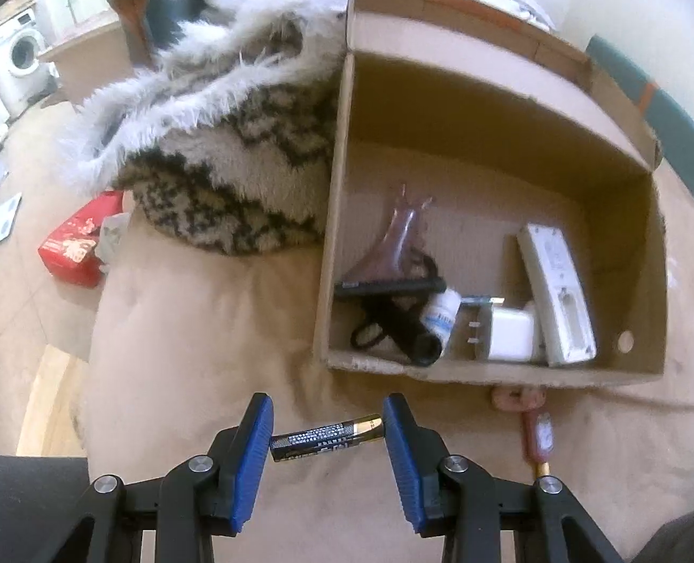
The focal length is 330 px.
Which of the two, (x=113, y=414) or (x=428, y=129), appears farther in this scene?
(x=428, y=129)

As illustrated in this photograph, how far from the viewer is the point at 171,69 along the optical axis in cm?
25.2

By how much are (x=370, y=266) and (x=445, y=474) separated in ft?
0.612

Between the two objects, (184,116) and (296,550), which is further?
(184,116)

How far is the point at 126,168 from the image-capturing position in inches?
8.47

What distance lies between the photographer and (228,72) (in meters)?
0.220

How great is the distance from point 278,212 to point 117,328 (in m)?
0.160

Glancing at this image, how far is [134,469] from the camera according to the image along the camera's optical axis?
0.539 ft

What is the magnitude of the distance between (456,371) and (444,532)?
111 millimetres

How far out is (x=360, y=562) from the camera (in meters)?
0.157

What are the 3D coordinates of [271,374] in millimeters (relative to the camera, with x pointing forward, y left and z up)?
(211, 51, -63)

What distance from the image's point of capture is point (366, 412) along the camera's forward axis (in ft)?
0.683

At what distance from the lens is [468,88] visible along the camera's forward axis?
0.590 feet

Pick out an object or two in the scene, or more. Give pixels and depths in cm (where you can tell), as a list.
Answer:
- red packet [76,248]: 63.5 cm
- open brown cardboard box [491,373]
- black-and-gold cylindrical battery [328,436]: 10.5 cm
- small white labelled bottle [441,318]: 22.6 cm
- white remote control [558,293]: 22.7 cm
- white plug adapter [507,334]: 22.7 cm

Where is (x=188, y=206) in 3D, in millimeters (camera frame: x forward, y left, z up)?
(239, 126, 63)

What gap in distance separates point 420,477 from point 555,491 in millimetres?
36

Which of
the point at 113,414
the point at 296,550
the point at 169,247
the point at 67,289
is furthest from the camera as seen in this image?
the point at 67,289

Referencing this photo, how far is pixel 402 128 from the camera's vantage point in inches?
9.47
